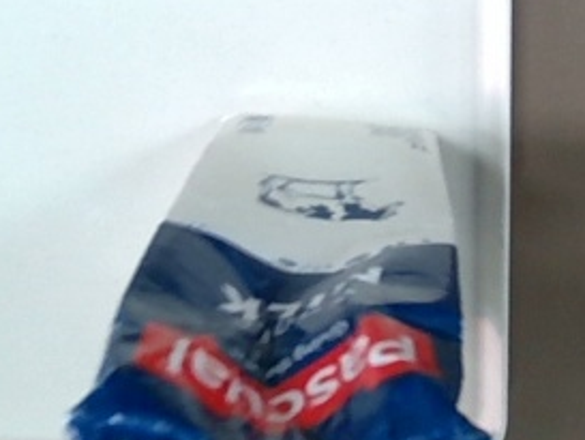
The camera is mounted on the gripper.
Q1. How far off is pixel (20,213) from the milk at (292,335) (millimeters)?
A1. around 212 millimeters

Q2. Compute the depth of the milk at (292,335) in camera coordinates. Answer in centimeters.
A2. around 13.2 centimeters

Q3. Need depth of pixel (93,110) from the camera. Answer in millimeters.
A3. around 304 millimeters

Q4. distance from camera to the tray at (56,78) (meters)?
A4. around 0.303 meters

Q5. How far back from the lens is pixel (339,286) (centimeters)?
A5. around 14.3 centimeters

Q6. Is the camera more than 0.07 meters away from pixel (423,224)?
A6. yes

